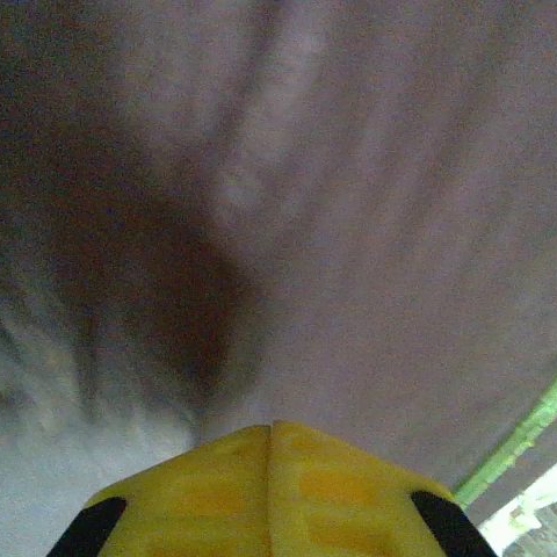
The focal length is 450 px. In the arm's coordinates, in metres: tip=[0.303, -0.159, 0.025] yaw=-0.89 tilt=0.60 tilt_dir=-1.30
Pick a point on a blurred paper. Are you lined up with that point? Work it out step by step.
Blurred paper: at (441, 233)
Spot straight below the gripper: (232, 394)
Gap right in the picture ≈ 0.060 m
Gap up in the picture ≈ 0.023 m
Picture right, in the arm's axes = (cos(yaw), sin(yaw)) = (cos(-0.89), sin(-0.89)) = (0.629, -0.777)
Picture up, in the arm's axes = (-sin(yaw), cos(yaw)) = (0.777, 0.629)
Move = gap right × picture right + gap up × picture up = 0.060 × (0.629, -0.777) + 0.023 × (0.777, 0.629) = (0.056, -0.032) m
Goal = tip + move = (0.303, -0.159) + (0.056, -0.032) = (0.359, -0.191) m
Length of the move = √(0.056² + (-0.032)²) = 0.064 m
Lined up (within 0.02 m)? 0.064 ≥ 0.02, so no
